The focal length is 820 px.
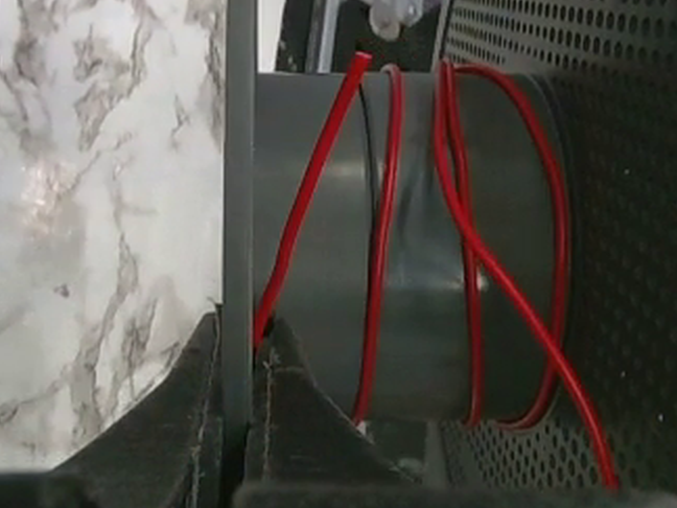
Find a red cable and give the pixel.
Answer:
[454, 122]

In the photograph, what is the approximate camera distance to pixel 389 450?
0.542 m

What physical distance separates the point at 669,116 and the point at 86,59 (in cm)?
39.9

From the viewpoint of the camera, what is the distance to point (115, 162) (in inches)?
18.06

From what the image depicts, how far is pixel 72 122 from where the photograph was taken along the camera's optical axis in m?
0.446

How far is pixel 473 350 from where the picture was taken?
0.507 feet

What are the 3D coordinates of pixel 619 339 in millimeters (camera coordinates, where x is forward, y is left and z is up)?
(136, -45, -14)

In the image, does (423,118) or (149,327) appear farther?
(149,327)

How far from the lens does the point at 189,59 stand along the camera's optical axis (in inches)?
19.87

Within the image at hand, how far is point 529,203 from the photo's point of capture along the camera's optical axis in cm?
15.4

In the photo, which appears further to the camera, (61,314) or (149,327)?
(149,327)

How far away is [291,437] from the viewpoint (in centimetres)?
9.1

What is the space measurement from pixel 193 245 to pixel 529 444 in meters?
0.335

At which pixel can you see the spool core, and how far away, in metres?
(416, 329), 0.154 metres

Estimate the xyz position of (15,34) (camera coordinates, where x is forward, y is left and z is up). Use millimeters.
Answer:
(433, 177, 120)

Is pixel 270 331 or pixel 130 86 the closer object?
pixel 270 331

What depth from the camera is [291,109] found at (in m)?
0.163

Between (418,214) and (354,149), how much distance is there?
0.058ft

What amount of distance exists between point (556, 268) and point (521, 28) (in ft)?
0.196
